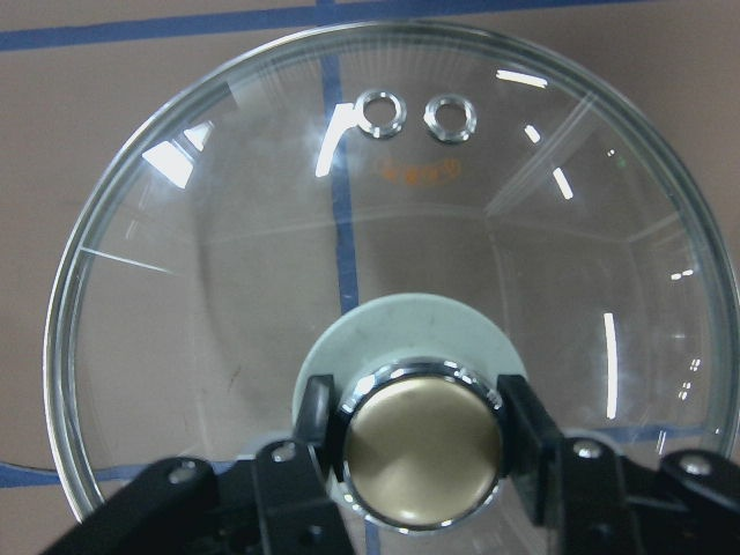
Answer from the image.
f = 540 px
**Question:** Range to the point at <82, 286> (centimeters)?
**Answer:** approx. 17.6 cm

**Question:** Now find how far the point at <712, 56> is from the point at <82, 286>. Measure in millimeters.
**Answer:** approx. 304 mm

